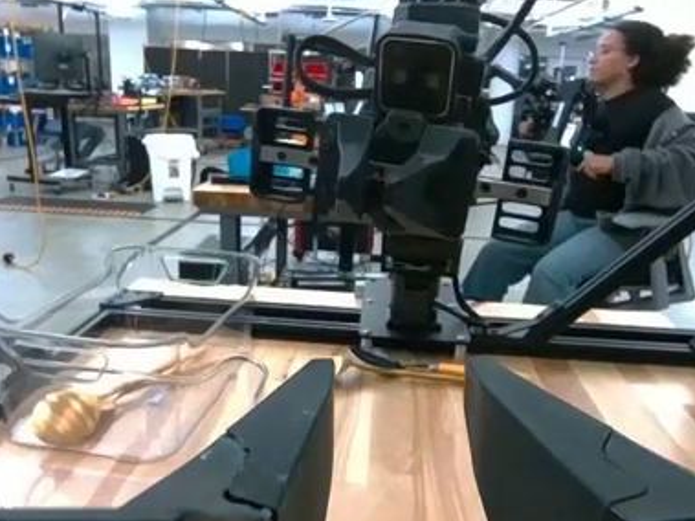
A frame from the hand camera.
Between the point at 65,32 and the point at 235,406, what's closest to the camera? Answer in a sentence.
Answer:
Comparing how far the point at 65,32 and the point at 235,406 are from the camera, the nearer is the point at 235,406.
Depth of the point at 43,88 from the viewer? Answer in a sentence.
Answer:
The camera's distance to the point at 43,88 comes out to 194.8 inches.
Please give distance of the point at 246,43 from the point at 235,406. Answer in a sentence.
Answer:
The actual distance between the point at 246,43 and the point at 235,406 is close to 191.7 inches.
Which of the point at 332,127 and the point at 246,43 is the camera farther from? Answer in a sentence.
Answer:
Checking the point at 332,127 against the point at 246,43, the farther from the camera turns out to be the point at 246,43.
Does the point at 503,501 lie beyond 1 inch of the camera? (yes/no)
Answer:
Yes.
